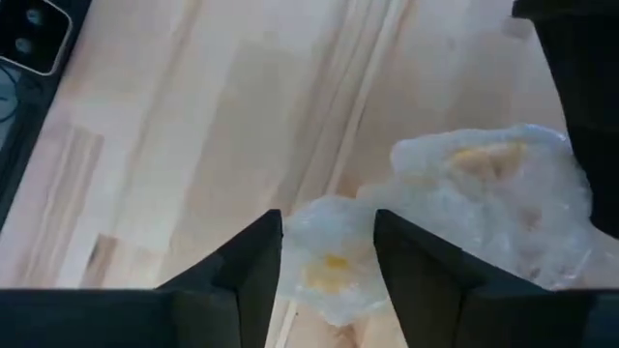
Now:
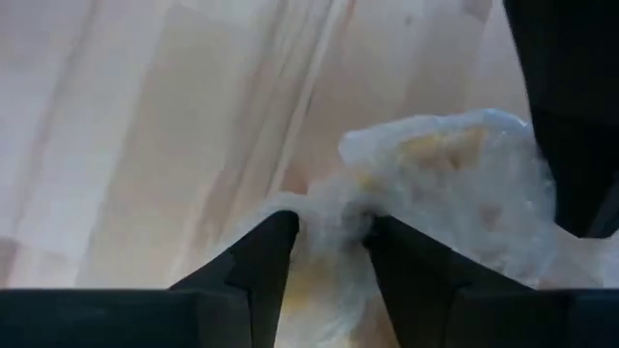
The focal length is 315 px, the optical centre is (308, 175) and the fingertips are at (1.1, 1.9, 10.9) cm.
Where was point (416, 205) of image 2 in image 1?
[460, 207]
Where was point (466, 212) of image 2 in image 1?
[508, 213]
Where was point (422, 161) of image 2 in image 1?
[467, 169]
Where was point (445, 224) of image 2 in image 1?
[488, 224]
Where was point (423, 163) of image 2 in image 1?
[467, 170]
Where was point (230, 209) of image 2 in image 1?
[291, 209]
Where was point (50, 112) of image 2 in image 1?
[144, 130]
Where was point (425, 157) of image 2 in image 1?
[469, 164]
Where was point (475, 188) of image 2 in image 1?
[516, 193]
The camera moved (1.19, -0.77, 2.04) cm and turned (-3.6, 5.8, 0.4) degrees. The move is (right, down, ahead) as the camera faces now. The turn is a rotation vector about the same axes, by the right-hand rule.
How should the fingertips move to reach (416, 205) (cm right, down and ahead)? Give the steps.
In image 1: (460, 207)
Lens distortion: small
Corrected for the turn = (460, 207) rotated by (3.6, -5.8, -0.4) degrees = (422, 185)
Shift in y = 185 − 205 = -20 px
Pixels from centre = 185 − 175 = 10 px
Depth = (focal length × move down − pixels from centre × move ahead) / shift = (315 × (-0.77) − 10 × 2.04) / (-20) = (-242.55 − 20.4) / (-20) = -262.95 / (-20) = 13.1 cm
Right of the camera = (x − centre x) × depth / focal length = (416 − 308) × 13.1 / 315 = 4.5 cm
Down from the camera = (y − centre y) × depth / focal length = (205 − 175) × 13.1 / 315 = 1.2 cm
From the fingertips = (right, down, depth) − fingertips = (4.5, 1.2, 13.1) − (1.1, 1.9, 10.9) = (3.4, -0.7, 2.2) cm
Is that point where the fingertips would close? no
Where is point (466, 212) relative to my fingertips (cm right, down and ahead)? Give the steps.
In image 1: (508, 213)
Lens distortion: small
Corrected for the turn = (508, 213) rotated by (3.6, -5.8, -0.4) degrees = (465, 190)
Shift in y = 190 − 212 = -22 px
Pixels from centre = 190 − 175 = 15 px
Depth = (focal length × move down − pixels from centre × move ahead) / shift = (315 × (-0.77) − 15 × 2.04) / (-22) = (-242.55 − 30.6) / (-22) = -273.15 / (-22) = 12.4 cm
Right of the camera = (x − centre x) × depth / focal length = (466 − 308) × 12.4 / 315 = 6.2 cm
Down from the camera = (y − centre y) × depth / focal length = (212 − 175) × 12.4 / 315 = 1.5 cm
From the fingertips = (right, down, depth) − fingertips = (6.2, 1.5, 12.4) − (1.1, 1.9, 10.9) = (5.1, -0.4, 1.5) cm
Is that point where the fingertips would close? no
